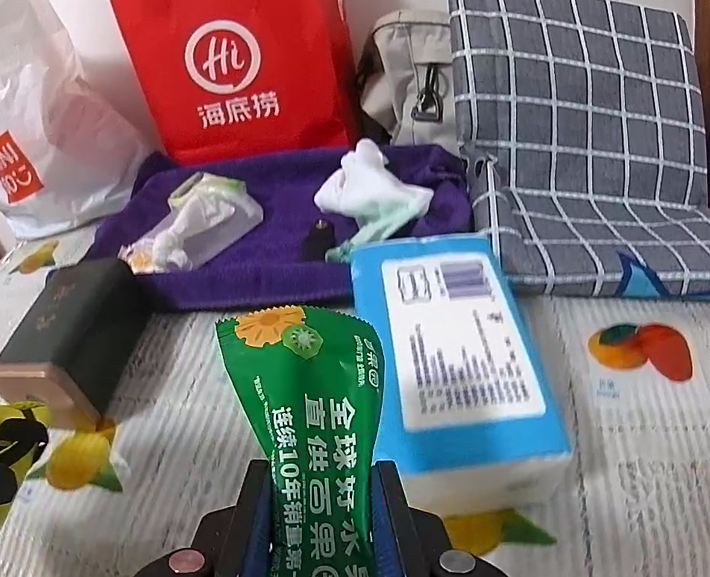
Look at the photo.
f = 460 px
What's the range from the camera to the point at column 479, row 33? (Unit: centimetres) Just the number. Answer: 35.9
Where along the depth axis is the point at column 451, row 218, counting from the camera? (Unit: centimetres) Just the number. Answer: 33.8
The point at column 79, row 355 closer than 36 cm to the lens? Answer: yes
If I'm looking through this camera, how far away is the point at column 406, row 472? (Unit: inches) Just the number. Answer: 6.7
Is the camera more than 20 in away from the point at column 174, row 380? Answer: no
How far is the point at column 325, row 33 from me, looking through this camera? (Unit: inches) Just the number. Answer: 16.4
